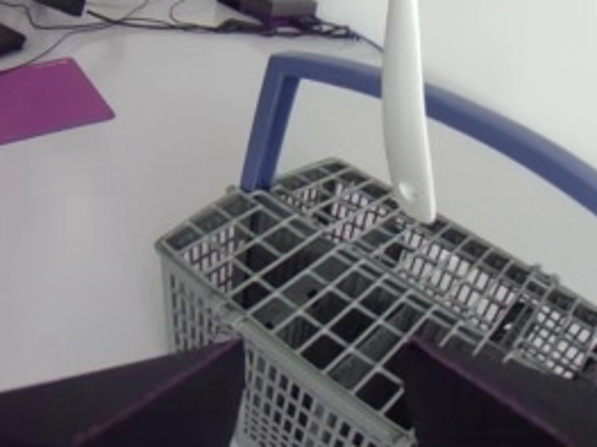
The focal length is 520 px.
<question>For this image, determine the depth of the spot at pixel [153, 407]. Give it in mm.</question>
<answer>75mm</answer>
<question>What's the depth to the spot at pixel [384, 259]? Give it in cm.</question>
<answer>27.2cm</answer>
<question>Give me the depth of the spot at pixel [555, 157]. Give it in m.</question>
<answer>0.173m</answer>
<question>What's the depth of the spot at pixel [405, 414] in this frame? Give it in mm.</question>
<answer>197mm</answer>
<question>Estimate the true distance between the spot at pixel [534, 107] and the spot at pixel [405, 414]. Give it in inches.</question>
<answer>27.3in</answer>
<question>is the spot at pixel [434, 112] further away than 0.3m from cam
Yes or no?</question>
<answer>no</answer>
